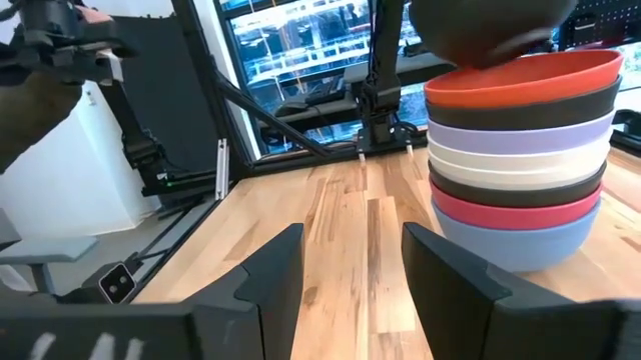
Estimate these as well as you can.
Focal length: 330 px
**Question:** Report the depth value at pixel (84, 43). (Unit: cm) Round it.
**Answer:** 28

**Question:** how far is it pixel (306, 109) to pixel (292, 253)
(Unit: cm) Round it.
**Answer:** 109

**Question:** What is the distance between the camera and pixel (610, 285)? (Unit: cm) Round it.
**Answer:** 28

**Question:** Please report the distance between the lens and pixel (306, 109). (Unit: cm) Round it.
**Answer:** 114

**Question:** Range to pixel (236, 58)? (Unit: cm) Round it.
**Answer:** 348

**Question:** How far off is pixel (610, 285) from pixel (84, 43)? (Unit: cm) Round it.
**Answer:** 51

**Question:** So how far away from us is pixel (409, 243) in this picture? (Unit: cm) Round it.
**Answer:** 10

